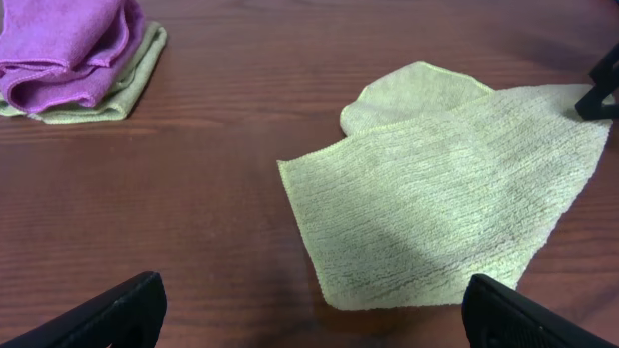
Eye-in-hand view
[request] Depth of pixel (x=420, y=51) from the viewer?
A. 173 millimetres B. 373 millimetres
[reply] B
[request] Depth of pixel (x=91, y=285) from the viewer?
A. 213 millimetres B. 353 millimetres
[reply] A
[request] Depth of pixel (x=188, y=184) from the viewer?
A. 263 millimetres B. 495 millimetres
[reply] A
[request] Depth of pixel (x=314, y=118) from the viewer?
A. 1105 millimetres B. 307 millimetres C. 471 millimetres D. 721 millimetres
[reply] B
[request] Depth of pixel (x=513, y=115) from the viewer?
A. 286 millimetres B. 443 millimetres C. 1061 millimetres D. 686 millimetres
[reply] A
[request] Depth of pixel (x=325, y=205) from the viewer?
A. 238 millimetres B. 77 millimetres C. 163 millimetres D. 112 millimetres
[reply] A
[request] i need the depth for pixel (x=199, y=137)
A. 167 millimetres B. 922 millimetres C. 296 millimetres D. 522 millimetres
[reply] C
